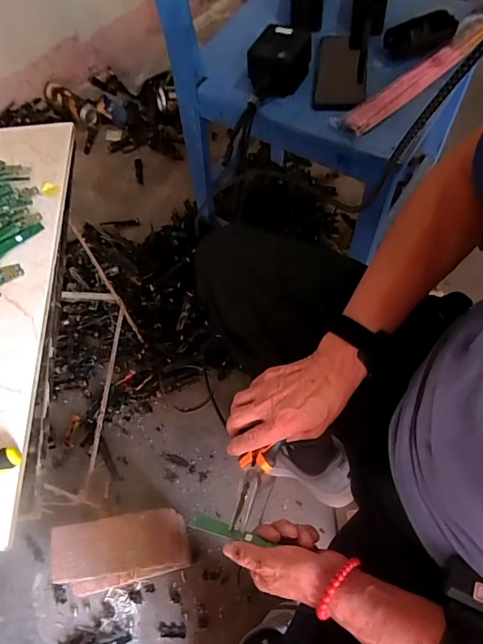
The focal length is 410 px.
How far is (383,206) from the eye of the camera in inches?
26.35

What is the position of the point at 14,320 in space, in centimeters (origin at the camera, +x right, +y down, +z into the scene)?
(-26.6, 1.1, 50.4)

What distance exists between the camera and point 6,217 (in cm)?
58.0

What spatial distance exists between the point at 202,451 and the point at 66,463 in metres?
0.291

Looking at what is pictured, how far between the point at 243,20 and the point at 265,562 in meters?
0.812

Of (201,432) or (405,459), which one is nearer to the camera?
(405,459)

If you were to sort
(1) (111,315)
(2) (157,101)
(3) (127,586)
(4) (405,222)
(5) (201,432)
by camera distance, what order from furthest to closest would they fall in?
(2) (157,101) → (1) (111,315) → (5) (201,432) → (3) (127,586) → (4) (405,222)

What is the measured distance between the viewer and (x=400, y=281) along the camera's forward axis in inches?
15.07

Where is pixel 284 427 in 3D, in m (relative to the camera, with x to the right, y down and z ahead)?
(0.043, 0.111, 0.390)

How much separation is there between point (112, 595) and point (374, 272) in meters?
0.726

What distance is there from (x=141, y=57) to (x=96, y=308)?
0.746 m

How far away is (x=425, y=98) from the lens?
0.660m

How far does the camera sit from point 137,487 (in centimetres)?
79.2

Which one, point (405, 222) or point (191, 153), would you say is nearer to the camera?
point (405, 222)

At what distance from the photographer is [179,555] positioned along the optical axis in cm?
65.2

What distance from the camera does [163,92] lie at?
1.198 metres

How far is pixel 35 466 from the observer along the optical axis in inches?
16.08

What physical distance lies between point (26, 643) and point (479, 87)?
5.635 feet

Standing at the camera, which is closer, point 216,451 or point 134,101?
point 216,451

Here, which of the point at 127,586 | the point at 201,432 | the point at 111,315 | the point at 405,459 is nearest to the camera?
the point at 405,459

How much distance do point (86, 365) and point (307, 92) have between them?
67.7 centimetres

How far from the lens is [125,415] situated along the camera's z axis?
0.883 metres

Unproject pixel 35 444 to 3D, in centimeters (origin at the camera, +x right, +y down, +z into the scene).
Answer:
(-21.9, 13.8, 42.3)
